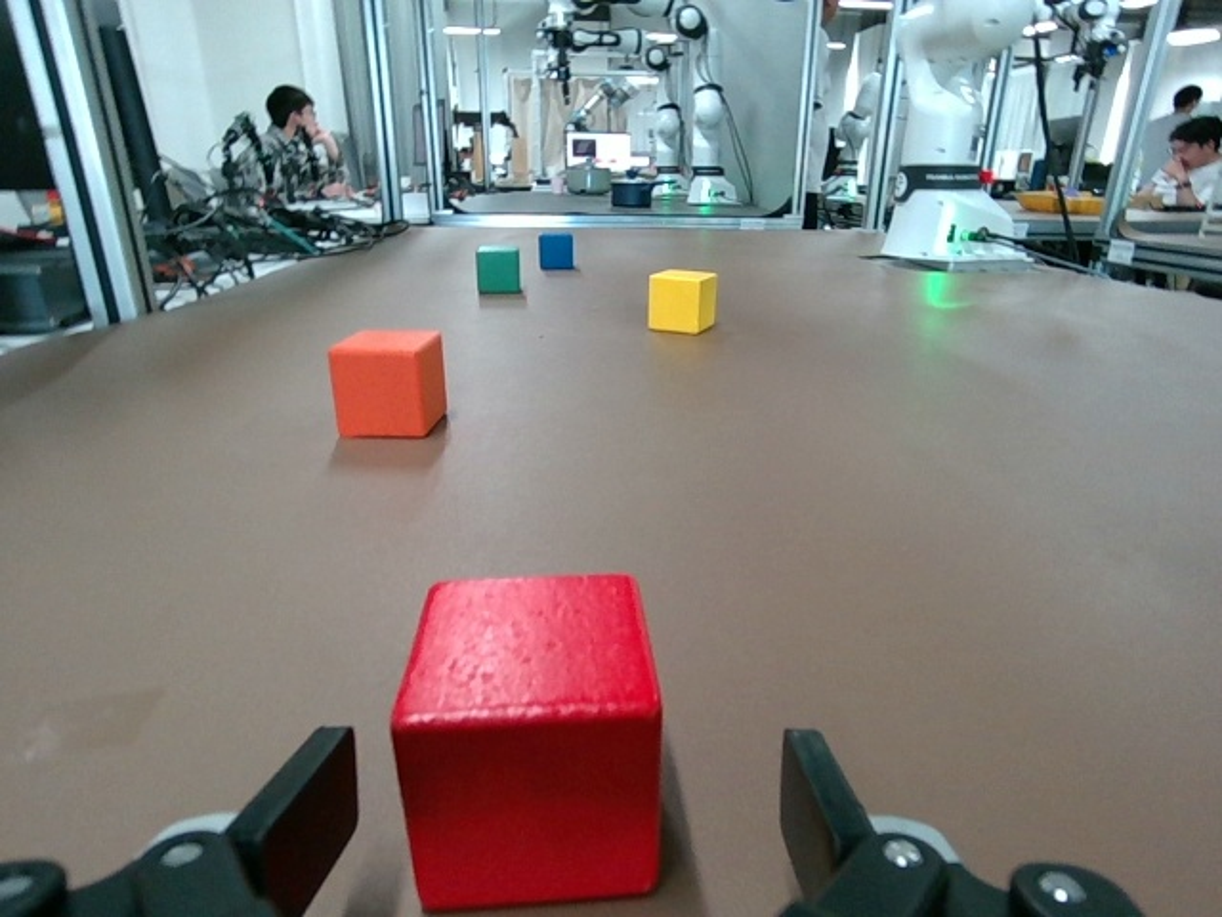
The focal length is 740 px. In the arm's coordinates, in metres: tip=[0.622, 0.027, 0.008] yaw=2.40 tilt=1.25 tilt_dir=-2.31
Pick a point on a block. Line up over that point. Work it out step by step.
Block: pixel (527, 705)
Spot straight below the gripper: (570, 746)
Error right in the picture ≈ -0.006 m
Error up in the picture ≈ -0.020 m, after correcting for the viewing angle (in raw pixels, the point is above the landing spot)
Picture right, in the arm's axes = (cos(yaw), sin(yaw)) = (cos(2.40), sin(2.40)) = (-0.737, 0.675)
Picture up, in the arm's axes = (-sin(yaw), cos(yaw)) = (-0.675, -0.737)
Move = error right · picture right + error up · picture up = -0.006 · (-0.737, 0.675) + (-0.020) · (-0.675, -0.737) = (0.018, 0.011) m
New position = tip + move = (0.622, 0.027) + (0.018, 0.011) = (0.640, 0.038) m
Length of the move = √(0.018² + 0.011²) = 0.021 m
Lined up to begin with (within 0.02 m)? 0.021 ≥ 0.02, so no
